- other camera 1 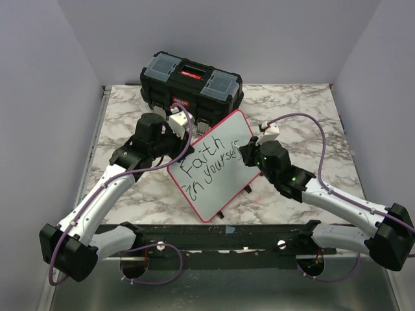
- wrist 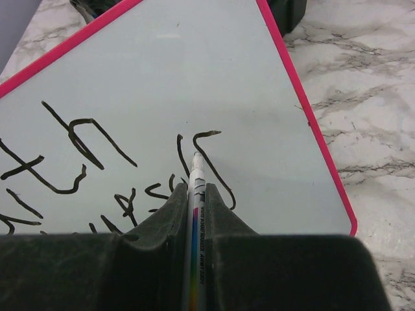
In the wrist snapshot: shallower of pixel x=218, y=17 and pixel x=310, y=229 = Pixel x=218, y=17
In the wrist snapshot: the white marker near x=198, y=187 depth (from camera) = 14.5 cm
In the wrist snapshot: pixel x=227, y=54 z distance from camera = 16.4 cm
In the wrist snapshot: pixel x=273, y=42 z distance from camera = 16.6 cm
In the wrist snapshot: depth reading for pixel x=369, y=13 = 35.9 cm
